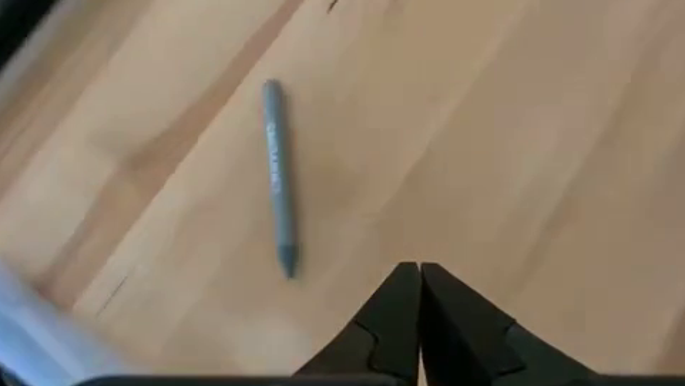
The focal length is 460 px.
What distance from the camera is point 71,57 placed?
233 mm

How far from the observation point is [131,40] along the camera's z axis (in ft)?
0.761

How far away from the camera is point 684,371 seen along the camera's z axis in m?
0.190

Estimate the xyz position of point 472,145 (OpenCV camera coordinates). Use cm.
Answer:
(6.1, -2.2, 21.2)

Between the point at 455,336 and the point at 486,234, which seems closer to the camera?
the point at 455,336

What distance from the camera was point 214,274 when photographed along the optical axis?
8.35 inches

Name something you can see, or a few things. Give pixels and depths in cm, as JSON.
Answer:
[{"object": "grey stick", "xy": [278, 218], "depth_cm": 21.4}]

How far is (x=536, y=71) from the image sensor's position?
0.706 ft

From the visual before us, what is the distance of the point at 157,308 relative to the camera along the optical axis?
0.694 feet

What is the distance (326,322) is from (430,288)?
0.126m

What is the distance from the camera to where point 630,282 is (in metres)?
0.198

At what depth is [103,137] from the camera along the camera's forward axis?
226 mm

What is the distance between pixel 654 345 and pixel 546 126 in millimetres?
111

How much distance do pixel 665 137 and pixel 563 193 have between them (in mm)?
57

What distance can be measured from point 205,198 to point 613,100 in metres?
0.197

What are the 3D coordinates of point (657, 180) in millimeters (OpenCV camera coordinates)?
(148, -6, 203)

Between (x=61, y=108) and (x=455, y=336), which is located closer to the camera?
(x=455, y=336)

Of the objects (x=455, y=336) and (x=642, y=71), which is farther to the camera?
(x=642, y=71)
